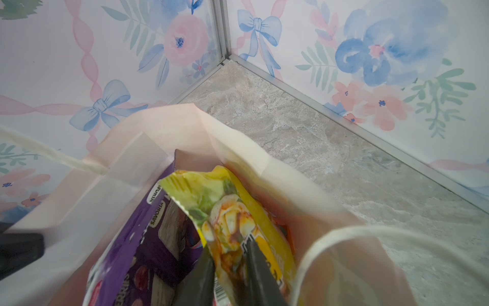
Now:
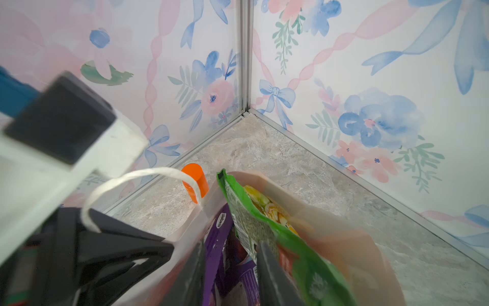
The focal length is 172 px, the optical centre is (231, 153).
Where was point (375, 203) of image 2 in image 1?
[375, 156]
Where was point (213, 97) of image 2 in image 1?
[180, 40]
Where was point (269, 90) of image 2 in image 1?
[250, 24]
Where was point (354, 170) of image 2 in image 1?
[352, 119]
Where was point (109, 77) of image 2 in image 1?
[2, 6]
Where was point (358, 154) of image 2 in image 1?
[359, 98]
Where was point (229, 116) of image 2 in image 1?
[207, 67]
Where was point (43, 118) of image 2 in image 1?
moved
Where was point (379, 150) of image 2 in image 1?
[386, 88]
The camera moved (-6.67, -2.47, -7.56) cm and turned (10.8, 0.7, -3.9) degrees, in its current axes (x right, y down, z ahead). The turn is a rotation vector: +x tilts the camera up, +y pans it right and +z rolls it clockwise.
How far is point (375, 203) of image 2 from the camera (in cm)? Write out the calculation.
Match in image 1: (375, 156)
Lens distortion: small
Without the rotation = (375, 156) rotated by (-10.8, -0.7, 3.9) degrees = (374, 199)
Shift in y = 199 - 203 = -4 px, too small to triangulate
Depth by eye ≈ 42.9 cm
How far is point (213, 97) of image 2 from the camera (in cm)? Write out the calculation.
Match in image 1: (180, 40)
Lens distortion: small, but non-square pixels can throw off triangulation
Depth by eye ≈ 58.2 cm
